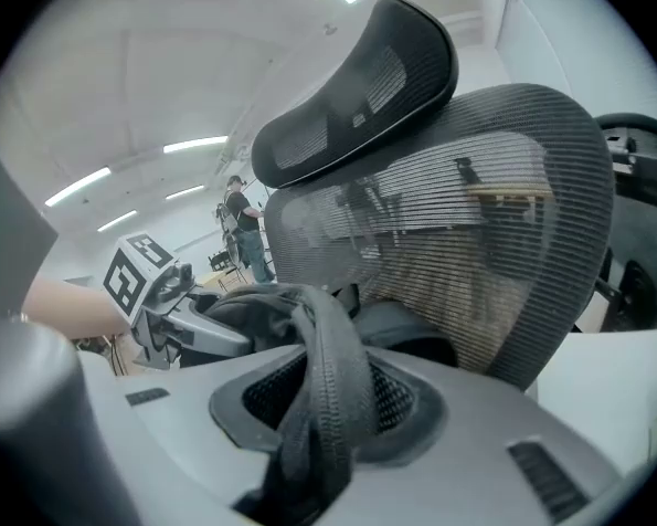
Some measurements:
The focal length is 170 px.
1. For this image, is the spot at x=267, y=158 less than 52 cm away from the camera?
Yes
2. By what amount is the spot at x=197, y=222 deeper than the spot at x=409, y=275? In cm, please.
482.5
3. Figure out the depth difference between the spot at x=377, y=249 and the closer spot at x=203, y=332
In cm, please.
5.6
